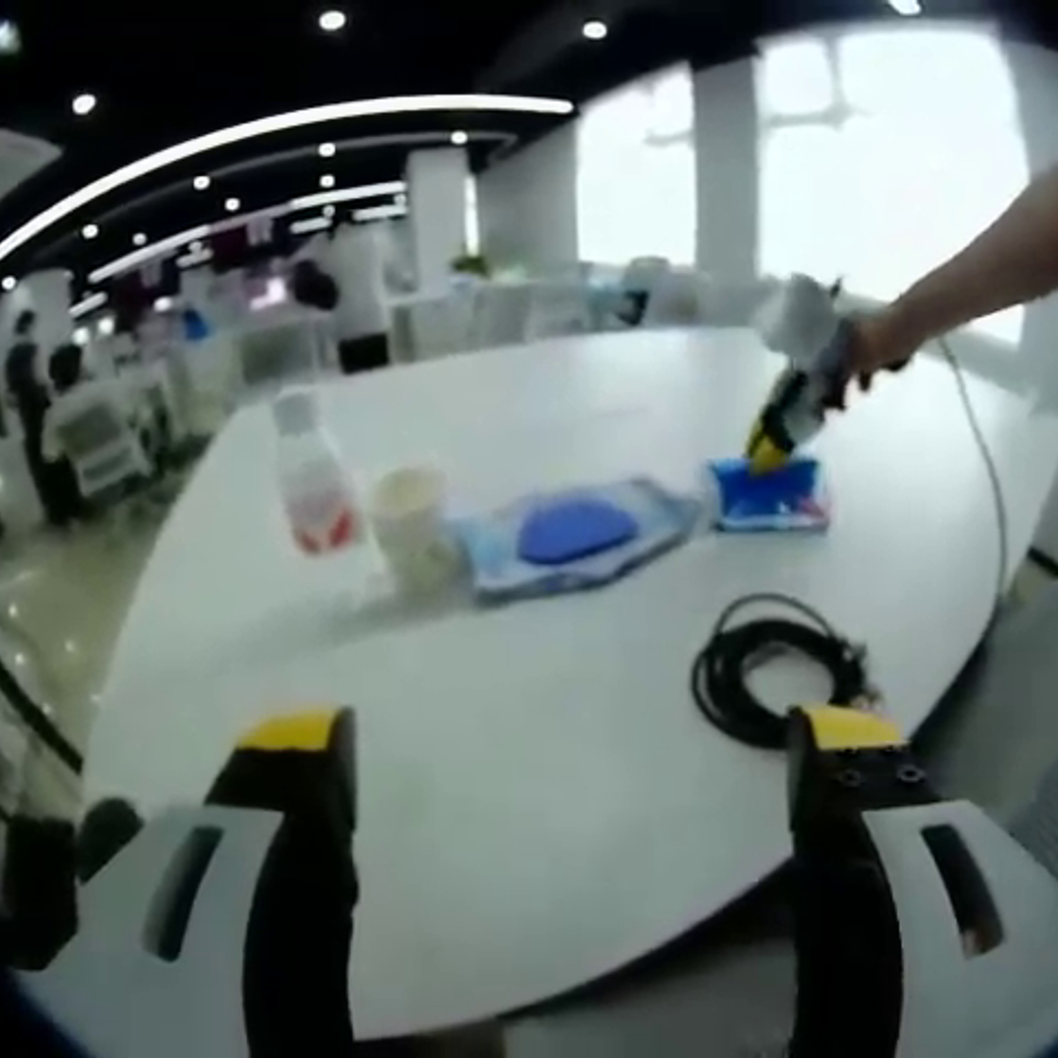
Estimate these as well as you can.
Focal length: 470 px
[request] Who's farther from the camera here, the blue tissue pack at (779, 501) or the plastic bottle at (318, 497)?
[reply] the blue tissue pack
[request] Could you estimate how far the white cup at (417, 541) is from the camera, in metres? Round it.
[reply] 0.33 m
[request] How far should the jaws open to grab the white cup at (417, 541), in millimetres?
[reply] 55 mm
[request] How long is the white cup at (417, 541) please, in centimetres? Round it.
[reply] 10 cm
